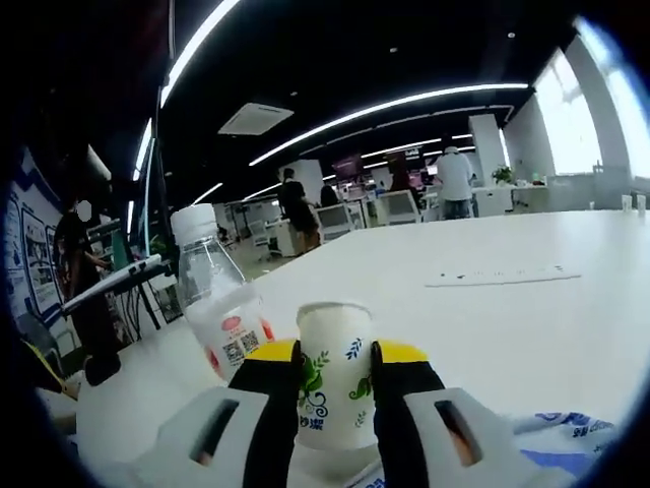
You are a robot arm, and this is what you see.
Query: Which is further into the scene, the upright paper cup at column 335, row 370 or the spot at pixel column 275, row 164?
[A] the spot at pixel column 275, row 164 [B] the upright paper cup at column 335, row 370
Result: A
Query: Which of the bottle at column 218, row 305 or the spot at pixel column 436, row 309 is the shorter distance from the camera?
[A] the spot at pixel column 436, row 309 [B] the bottle at column 218, row 305
Result: B
Query: Find the distance between the bottle at column 218, row 305 and the upright paper cup at column 335, row 370.
[A] 4.8 centimeters [B] 2.0 centimeters [C] 3.1 centimeters [D] 7.4 centimeters
Result: D
Query: The spot at pixel column 360, row 174 is less than 800 centimeters from camera, true?
[A] No [B] Yes
Result: B
Query: From this vantage point, how far off is the spot at pixel column 304, row 258?
[A] 36.1 centimeters [B] 69.0 centimeters
Result: B
Query: How far from the spot at pixel column 230, row 127 is the spot at pixel column 304, row 258?
[A] 150.6 centimeters [B] 313.5 centimeters [C] 72.3 centimeters
Result: B
Query: Hey, which is nearer the camera, the spot at pixel column 201, row 379 or the spot at pixel column 230, row 127?
[A] the spot at pixel column 230, row 127 [B] the spot at pixel column 201, row 379
Result: B
